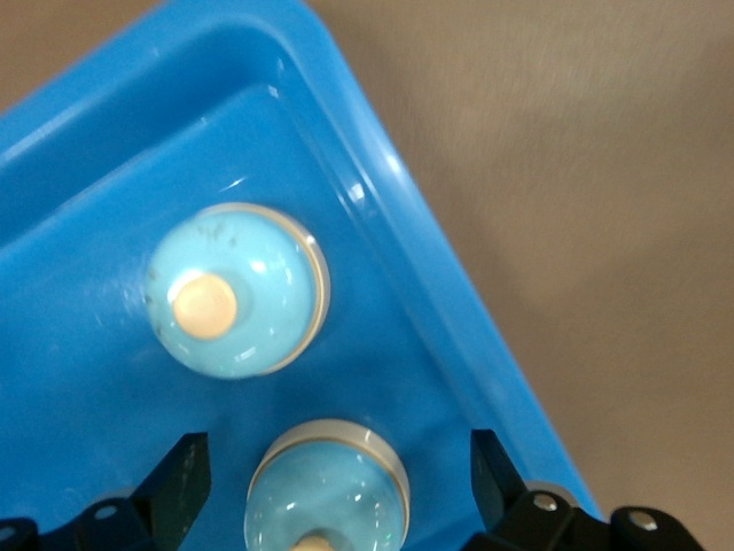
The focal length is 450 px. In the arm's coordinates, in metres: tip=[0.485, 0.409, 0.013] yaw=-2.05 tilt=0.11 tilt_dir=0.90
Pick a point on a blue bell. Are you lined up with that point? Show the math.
Blue bell: at (328, 488)
Spot straight below the gripper: (340, 439)
Gap right in the image ≈ -0.002 m
Gap up in the image ≈ -0.010 m
Image right, in the arm's axes = (cos(yaw), sin(yaw)) = (cos(-2.05), sin(-2.05)) = (-0.461, -0.887)
Image up, in the arm's axes = (-sin(yaw), cos(yaw)) = (0.887, -0.461)
Move = gap right · image right + gap up · image up = -0.002 · (-0.461, -0.887) + (-0.010) · (0.887, -0.461) = (-0.008, 0.006) m
Goal = tip + move = (0.485, 0.409) + (-0.008, 0.006) = (0.477, 0.415) m
Length of the move = √((-0.008)² + 0.006²) = 0.010 m
Lined up (within 0.02 m)? 0.010 < 0.02, so yes
